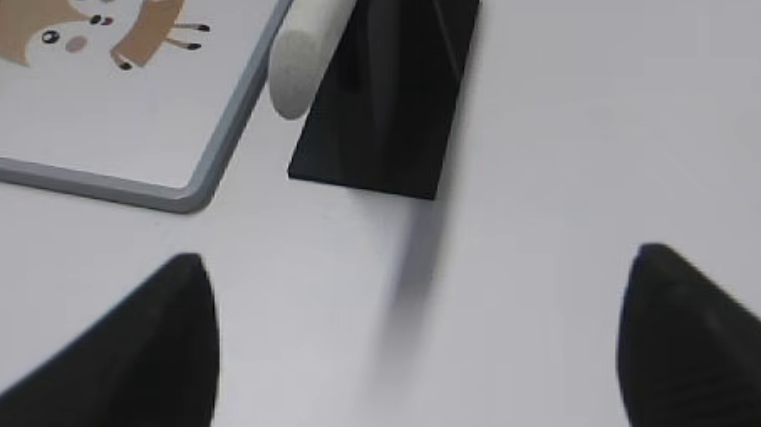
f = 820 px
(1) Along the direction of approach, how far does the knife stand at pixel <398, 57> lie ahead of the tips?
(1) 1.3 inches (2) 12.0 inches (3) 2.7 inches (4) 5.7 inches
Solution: 2
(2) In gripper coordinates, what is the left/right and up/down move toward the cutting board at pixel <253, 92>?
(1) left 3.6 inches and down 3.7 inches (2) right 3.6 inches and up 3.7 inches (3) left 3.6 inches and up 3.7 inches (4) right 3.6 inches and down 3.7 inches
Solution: 1
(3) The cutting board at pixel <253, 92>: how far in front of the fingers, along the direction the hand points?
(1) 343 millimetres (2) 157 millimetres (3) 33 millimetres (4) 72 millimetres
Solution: 1
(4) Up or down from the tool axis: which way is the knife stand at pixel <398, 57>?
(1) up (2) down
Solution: 2
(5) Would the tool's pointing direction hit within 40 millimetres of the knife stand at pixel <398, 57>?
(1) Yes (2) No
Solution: 2
